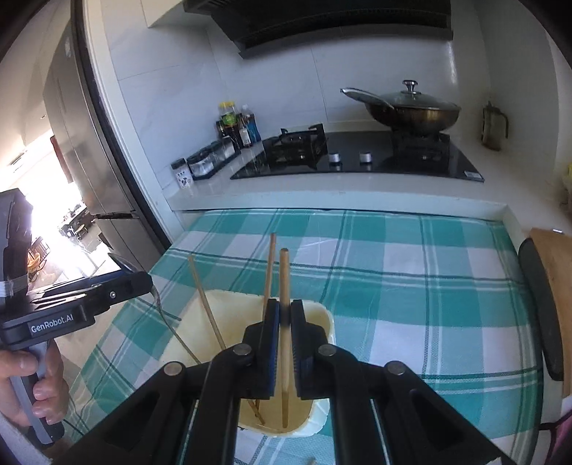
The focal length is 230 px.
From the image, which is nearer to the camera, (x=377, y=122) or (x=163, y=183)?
(x=163, y=183)

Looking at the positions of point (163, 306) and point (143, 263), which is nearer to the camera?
point (163, 306)

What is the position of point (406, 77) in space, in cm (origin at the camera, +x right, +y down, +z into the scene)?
(48.4, -63.5, 65.4)

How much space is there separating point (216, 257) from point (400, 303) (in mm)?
390

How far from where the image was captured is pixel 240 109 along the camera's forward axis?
3.186ft

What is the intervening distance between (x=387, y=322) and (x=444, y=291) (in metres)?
0.11

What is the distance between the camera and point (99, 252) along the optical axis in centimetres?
305.5

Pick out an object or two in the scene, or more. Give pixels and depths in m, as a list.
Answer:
- slender wooden chopstick [284, 285]: 0.131 m

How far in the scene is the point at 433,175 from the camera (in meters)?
0.45

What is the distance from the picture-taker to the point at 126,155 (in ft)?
1.87

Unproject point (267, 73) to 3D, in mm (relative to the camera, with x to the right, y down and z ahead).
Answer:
(-83, -735, 847)

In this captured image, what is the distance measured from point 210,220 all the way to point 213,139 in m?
0.51

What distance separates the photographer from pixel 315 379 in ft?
0.22

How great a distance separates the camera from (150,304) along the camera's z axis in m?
0.42

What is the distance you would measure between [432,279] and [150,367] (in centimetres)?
51.1

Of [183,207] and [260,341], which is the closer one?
[260,341]

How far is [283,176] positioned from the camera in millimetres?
617

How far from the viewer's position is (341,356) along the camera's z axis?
0.234 ft
